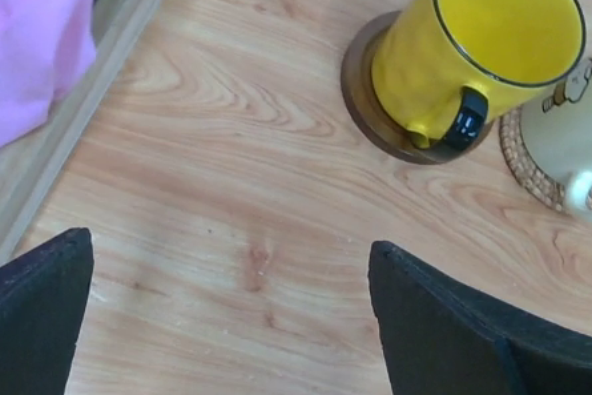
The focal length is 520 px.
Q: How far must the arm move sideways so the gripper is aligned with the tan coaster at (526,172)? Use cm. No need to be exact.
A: Right by 20 cm.
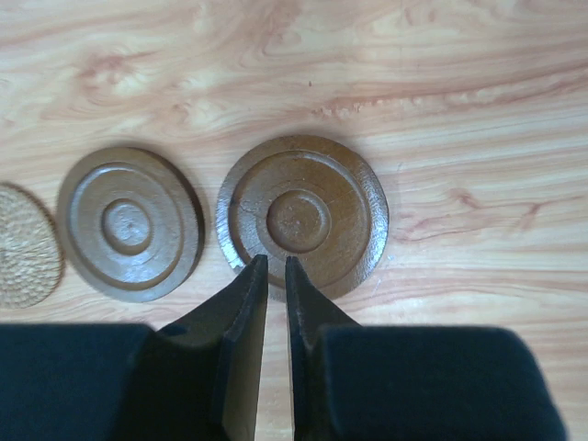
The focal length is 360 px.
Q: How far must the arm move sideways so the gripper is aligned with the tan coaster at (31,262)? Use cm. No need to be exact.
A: Left by 19 cm.
